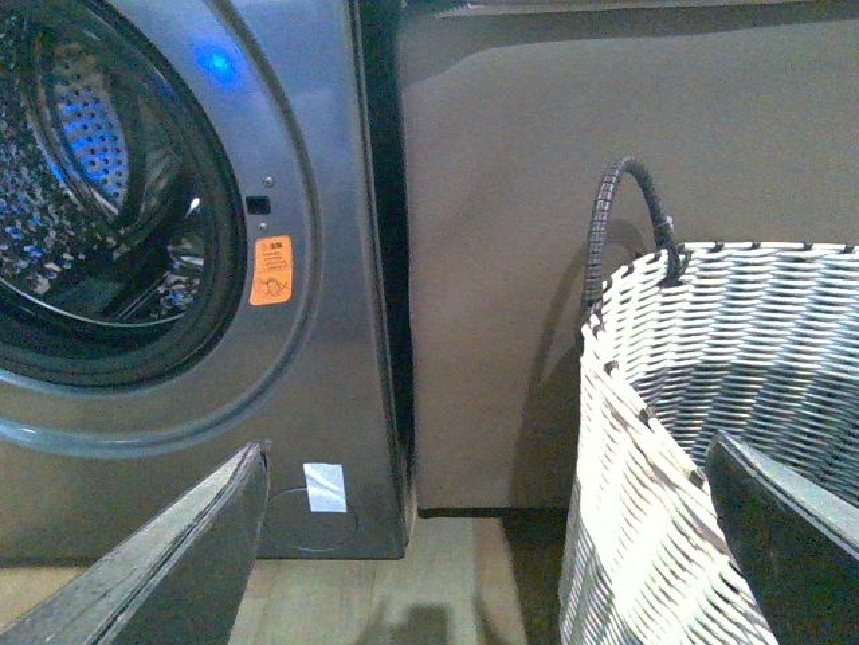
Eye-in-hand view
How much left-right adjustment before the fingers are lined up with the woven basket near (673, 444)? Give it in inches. 3.7 in to the right.
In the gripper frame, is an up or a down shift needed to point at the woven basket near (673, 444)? Down.
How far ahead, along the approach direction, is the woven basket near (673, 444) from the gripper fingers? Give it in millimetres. 93 mm.
